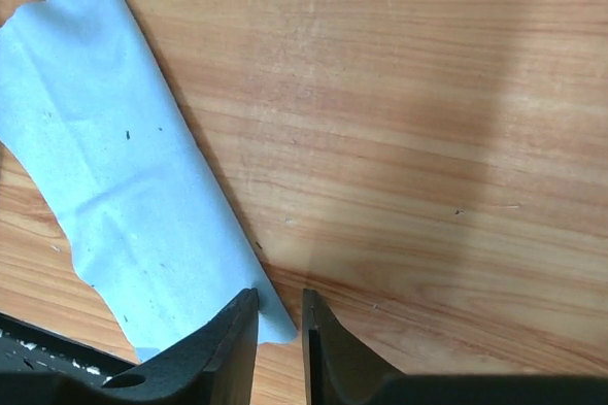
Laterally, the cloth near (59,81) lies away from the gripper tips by 7.4 centimeters to the left.
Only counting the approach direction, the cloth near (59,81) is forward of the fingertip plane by 5.6 centimeters.
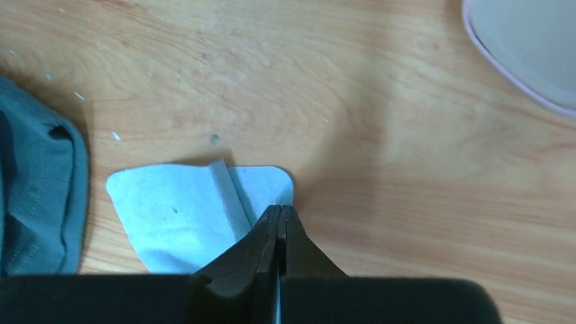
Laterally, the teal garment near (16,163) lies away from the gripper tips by 11.9 centimeters to the left.
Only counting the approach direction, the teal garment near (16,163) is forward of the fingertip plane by 2.3 centimeters.
